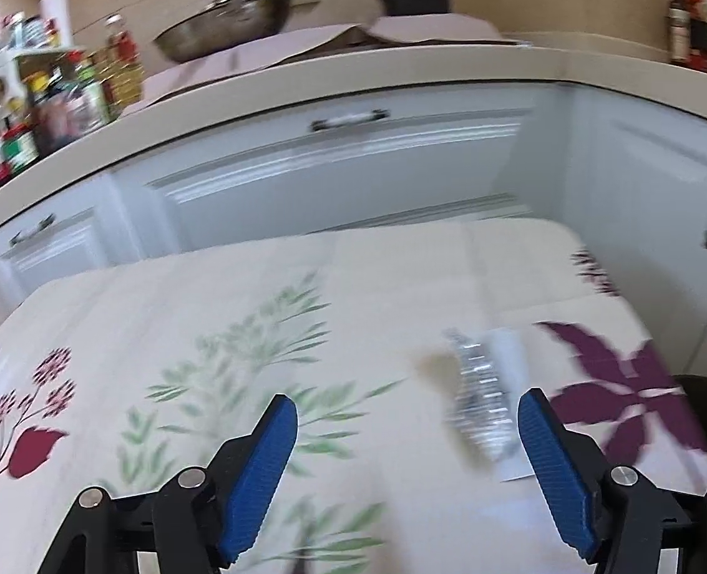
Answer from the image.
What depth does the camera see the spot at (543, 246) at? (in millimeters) 307 millimeters
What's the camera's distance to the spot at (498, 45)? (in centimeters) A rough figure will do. 51 centimeters
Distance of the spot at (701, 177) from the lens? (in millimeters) 340 millimeters
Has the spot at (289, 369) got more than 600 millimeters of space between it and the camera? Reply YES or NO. NO
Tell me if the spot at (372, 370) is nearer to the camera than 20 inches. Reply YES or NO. YES
